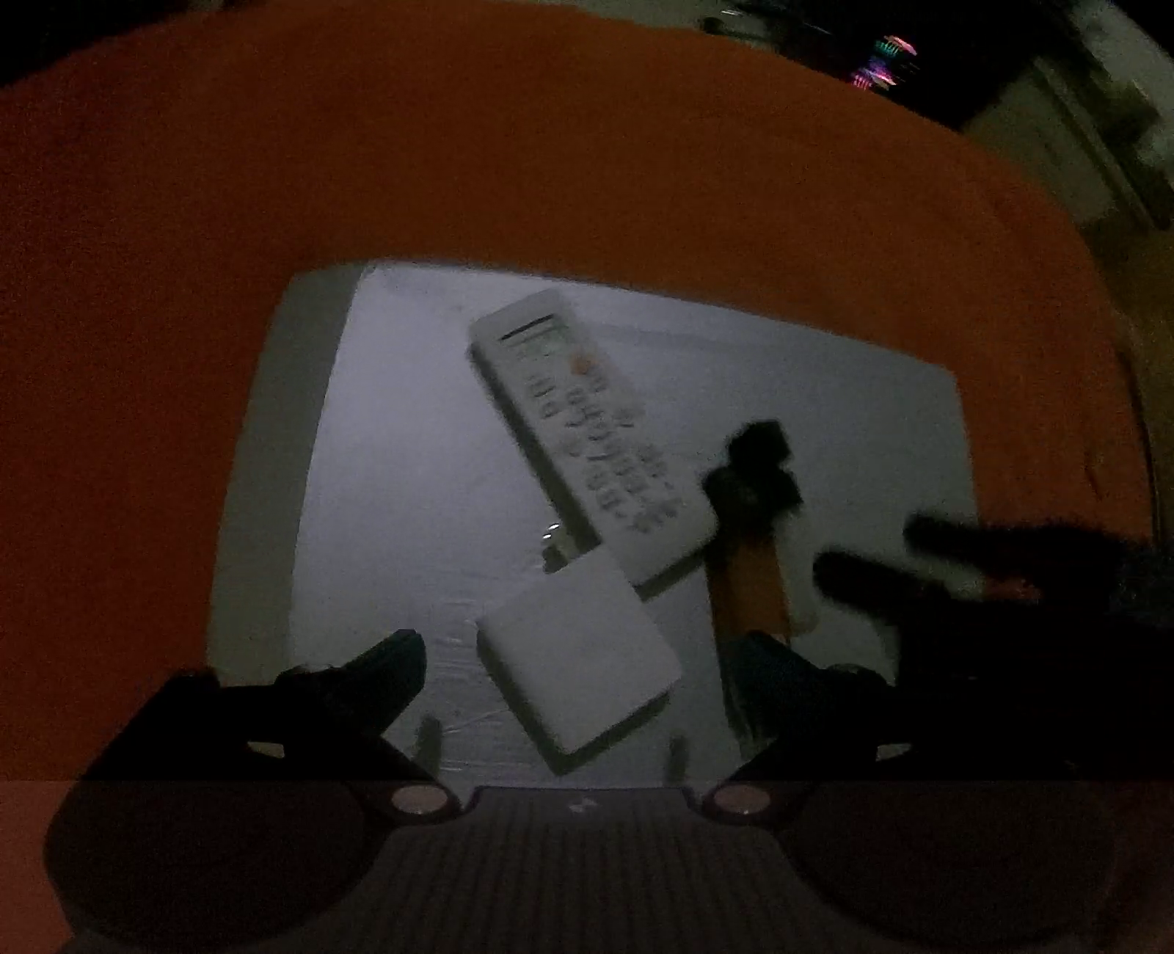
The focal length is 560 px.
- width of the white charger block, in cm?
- 5.4 centimeters
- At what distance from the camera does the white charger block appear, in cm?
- 19.0 centimeters
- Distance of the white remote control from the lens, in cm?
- 21.3 centimeters
